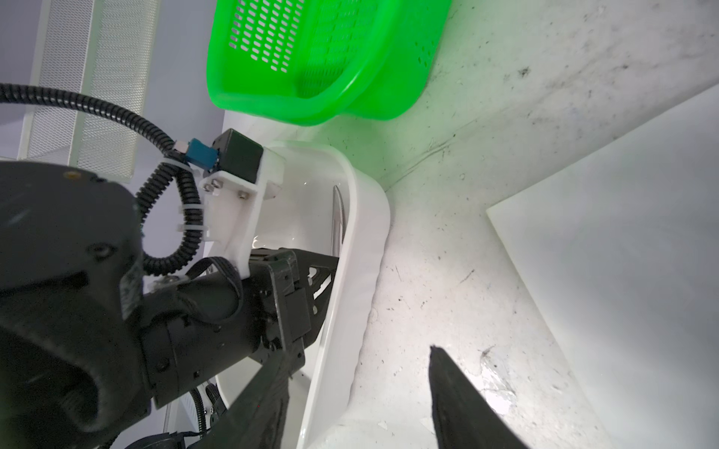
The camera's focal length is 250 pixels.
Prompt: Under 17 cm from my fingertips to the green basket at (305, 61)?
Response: No.

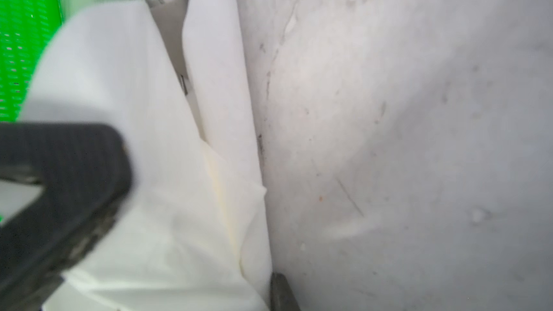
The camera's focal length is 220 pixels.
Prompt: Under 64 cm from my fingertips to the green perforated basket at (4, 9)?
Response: Yes.

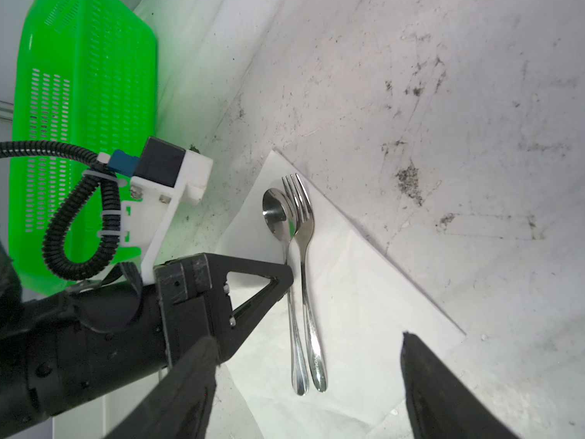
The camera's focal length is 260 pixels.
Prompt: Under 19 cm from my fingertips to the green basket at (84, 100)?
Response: No.

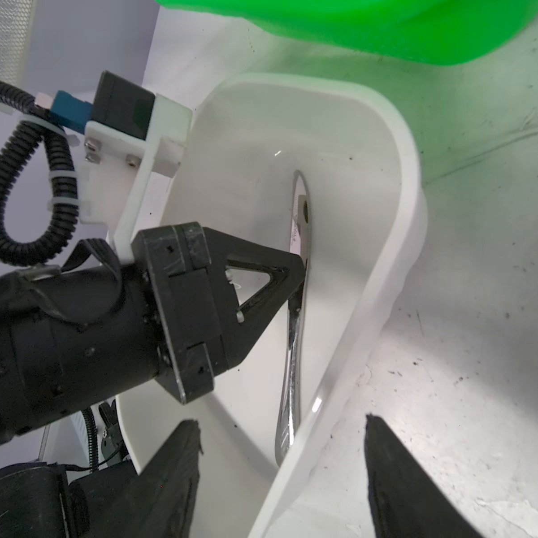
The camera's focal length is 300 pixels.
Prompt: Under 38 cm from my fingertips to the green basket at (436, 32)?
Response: Yes.

